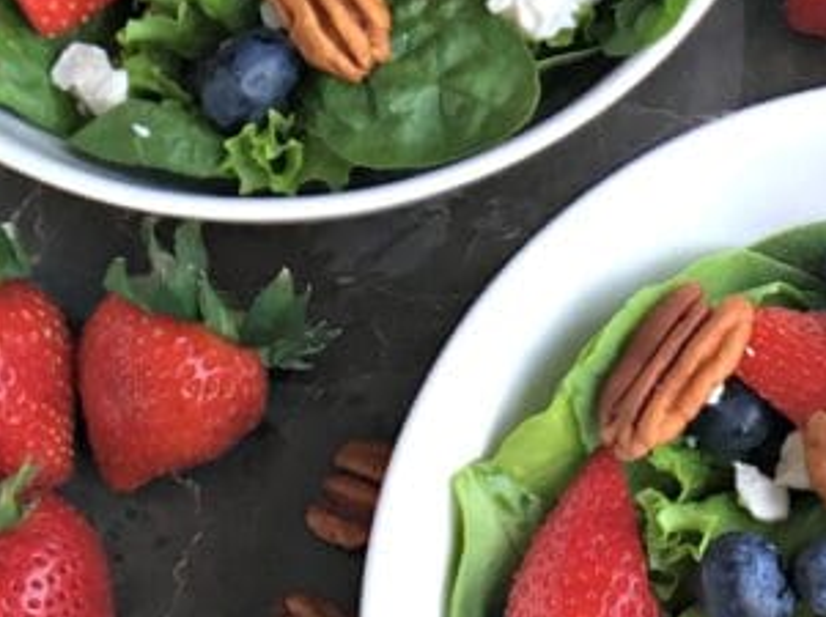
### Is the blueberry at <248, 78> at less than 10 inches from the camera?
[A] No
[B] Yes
A

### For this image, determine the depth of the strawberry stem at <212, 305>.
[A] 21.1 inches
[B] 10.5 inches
A

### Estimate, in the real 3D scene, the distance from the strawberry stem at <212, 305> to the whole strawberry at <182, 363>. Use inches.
0.4 inches

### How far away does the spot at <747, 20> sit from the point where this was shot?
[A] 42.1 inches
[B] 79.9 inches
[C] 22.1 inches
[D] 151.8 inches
C

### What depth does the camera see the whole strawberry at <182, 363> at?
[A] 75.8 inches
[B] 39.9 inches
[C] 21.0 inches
C

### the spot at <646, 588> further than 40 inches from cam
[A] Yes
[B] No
B

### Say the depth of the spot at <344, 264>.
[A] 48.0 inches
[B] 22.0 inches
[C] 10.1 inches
B

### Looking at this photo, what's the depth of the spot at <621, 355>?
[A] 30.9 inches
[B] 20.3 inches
B

